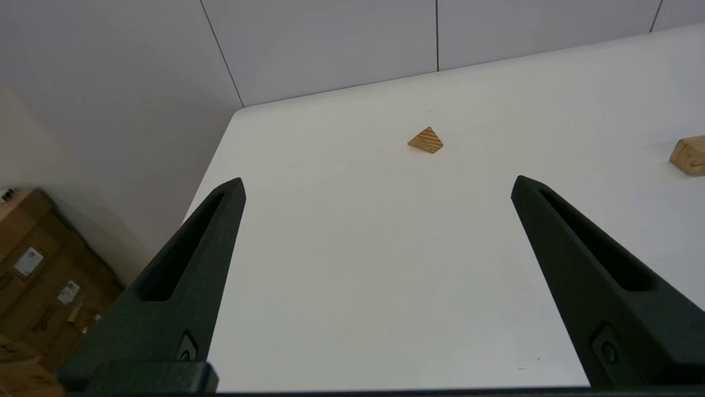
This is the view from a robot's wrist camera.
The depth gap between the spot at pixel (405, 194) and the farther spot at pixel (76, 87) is 248 mm.
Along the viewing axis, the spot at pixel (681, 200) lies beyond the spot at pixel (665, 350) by 298 mm.
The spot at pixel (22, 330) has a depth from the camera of 836 mm.
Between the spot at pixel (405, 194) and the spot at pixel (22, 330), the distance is 990 mm.
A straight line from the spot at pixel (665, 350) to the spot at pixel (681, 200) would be 408 mm long.
